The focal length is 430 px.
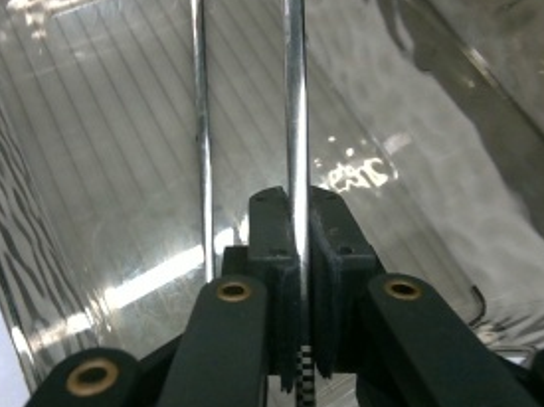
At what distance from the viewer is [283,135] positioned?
20.5 cm

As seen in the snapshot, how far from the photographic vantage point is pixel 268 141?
20.3 centimetres

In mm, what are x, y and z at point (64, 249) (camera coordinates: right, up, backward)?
(-84, -19, -171)

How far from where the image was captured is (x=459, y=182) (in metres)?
0.170

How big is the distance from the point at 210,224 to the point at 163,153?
40mm

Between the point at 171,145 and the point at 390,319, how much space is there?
15.2 centimetres

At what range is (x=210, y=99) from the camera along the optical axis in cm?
20.6

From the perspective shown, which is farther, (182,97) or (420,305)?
(182,97)

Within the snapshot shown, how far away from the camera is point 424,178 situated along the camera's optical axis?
189 millimetres

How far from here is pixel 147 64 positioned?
0.209 metres

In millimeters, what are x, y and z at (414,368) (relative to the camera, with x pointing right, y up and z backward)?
(18, -21, -55)

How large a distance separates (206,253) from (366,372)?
114mm

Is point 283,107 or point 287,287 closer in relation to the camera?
point 287,287

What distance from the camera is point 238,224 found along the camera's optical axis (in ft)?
0.612

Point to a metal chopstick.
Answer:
(293,103)

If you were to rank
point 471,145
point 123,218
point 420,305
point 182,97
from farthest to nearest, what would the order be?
1. point 182,97
2. point 123,218
3. point 471,145
4. point 420,305

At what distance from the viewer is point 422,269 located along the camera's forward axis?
0.624ft
